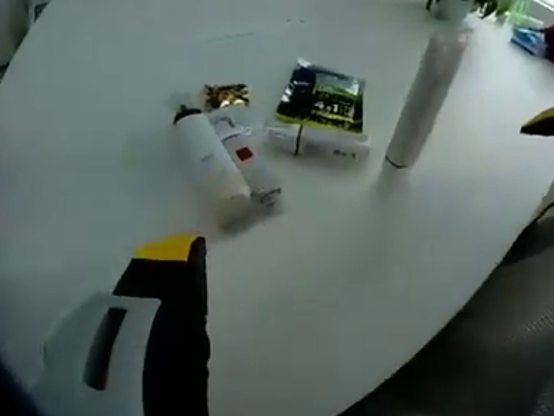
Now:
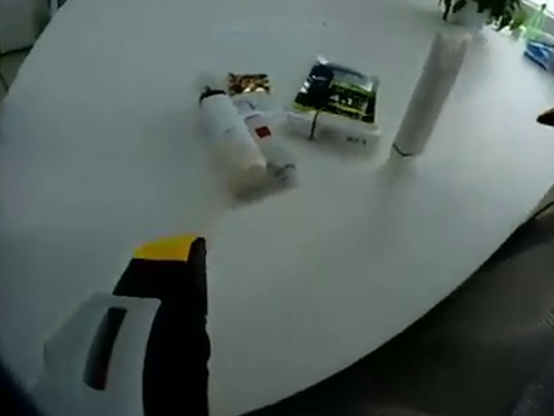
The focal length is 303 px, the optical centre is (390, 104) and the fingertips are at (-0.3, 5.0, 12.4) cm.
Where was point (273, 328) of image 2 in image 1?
[273, 368]
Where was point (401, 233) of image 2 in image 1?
[400, 255]
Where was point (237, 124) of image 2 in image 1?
[215, 149]
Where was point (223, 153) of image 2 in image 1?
[202, 182]
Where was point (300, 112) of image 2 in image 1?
[283, 125]
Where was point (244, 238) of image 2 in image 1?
[233, 273]
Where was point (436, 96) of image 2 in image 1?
[431, 103]
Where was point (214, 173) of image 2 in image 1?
[196, 203]
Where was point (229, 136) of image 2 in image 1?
[207, 164]
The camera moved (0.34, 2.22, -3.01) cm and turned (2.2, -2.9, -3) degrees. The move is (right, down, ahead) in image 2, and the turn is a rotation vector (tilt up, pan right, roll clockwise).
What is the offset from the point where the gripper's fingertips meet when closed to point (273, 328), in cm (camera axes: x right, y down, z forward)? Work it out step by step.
In image 1: (273, 368)
Lens distortion: too large to triangulate
Depth by eye ≈ 17.0 cm
Right of the camera ≈ -8.9 cm
Down from the camera ≈ 17.0 cm
Offset = (right, down, depth) − fingertips = (-8.9, 17.0, 17.0) − (-0.3, 5.0, 12.4) = (-8.6, 12.0, 4.6) cm
If I closed now, would that point be between the fingertips? no
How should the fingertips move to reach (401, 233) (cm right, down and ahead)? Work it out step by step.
In image 1: (400, 255)
Lens distortion: too large to triangulate
Depth by eye ≈ 28.9 cm
Right of the camera ≈ 1.2 cm
Down from the camera ≈ 13.2 cm
Offset = (right, down, depth) − fingertips = (1.2, 13.2, 28.9) − (-0.3, 5.0, 12.4) = (1.5, 8.2, 16.5) cm
If I closed now, would that point be between the fingertips? no
